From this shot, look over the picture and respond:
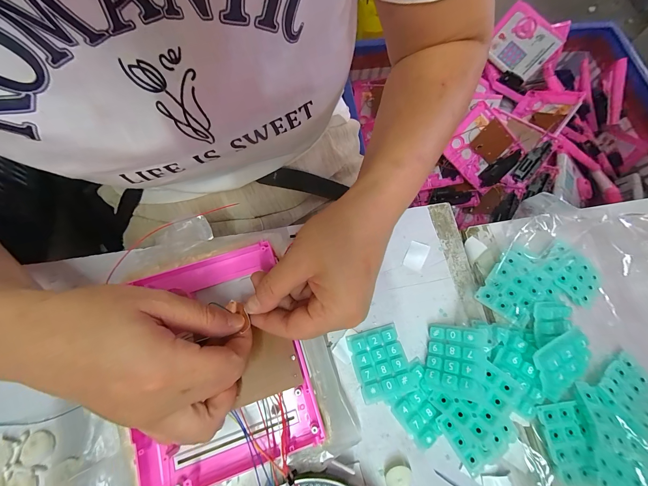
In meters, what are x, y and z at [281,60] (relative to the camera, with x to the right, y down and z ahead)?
(-0.026, -0.115, 0.175)

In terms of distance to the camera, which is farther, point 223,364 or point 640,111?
point 640,111

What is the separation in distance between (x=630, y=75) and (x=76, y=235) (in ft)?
5.180

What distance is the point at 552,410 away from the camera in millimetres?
238

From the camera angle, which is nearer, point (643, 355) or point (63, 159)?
point (63, 159)

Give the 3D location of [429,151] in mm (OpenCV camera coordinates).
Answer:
(85, -73, 223)

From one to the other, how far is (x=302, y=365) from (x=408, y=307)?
0.123 metres

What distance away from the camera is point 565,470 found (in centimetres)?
22.2

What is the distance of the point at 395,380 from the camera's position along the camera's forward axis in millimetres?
247

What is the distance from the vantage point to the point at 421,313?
280 millimetres

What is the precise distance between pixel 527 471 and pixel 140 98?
40.5 cm

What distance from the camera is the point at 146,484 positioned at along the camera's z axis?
0.641ft

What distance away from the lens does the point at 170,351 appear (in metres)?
0.151

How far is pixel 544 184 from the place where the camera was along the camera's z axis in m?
0.626

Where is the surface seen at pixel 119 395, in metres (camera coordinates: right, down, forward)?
(-0.104, 0.078, 0.142)

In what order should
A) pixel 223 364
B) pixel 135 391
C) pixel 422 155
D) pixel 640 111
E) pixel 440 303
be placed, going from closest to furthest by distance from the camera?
1. pixel 135 391
2. pixel 223 364
3. pixel 422 155
4. pixel 440 303
5. pixel 640 111

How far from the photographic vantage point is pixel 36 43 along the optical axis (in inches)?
5.59

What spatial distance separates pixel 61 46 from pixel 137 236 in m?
0.262

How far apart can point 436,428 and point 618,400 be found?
15.6cm

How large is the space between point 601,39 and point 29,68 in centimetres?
131.8

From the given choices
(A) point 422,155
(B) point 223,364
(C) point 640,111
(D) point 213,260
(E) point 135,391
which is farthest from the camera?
(C) point 640,111

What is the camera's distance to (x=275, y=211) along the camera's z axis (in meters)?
0.362

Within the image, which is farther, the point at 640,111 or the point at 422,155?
the point at 640,111
